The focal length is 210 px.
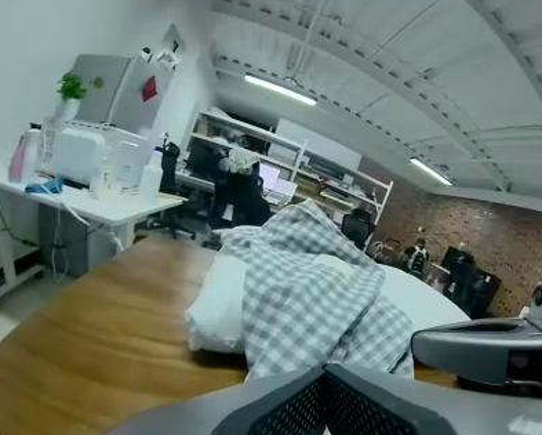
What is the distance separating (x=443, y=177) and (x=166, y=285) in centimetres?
476.9

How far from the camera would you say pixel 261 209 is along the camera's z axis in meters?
2.241

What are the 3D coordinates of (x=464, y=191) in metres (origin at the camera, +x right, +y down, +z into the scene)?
(4.207, -0.801, 3.439)

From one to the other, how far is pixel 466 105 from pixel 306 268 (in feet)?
10.244

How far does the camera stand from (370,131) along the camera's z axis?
3785 millimetres

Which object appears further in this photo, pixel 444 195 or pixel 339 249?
pixel 444 195

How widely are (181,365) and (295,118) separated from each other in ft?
14.753

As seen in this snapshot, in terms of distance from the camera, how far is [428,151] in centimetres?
344.3

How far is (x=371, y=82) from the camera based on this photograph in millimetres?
2535

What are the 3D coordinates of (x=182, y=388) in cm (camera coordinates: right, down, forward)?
(-11.0, 18.2, 18.3)

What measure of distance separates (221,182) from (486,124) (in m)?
3.380

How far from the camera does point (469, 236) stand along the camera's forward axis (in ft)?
9.966

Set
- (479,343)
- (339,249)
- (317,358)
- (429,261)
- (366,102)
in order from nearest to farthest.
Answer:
(479,343) → (317,358) → (339,249) → (366,102) → (429,261)

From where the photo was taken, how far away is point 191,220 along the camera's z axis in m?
3.578

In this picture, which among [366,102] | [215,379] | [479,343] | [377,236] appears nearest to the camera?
[479,343]

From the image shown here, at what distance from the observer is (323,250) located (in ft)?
1.164

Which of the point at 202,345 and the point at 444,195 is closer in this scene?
the point at 202,345

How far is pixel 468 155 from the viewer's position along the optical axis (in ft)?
7.986

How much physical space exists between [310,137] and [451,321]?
18.804ft

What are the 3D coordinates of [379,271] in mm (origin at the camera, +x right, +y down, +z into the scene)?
(198, 96, 335)

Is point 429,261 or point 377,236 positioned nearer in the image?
point 429,261

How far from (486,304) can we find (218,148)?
5.622 meters

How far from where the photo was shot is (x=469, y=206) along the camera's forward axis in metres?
3.265
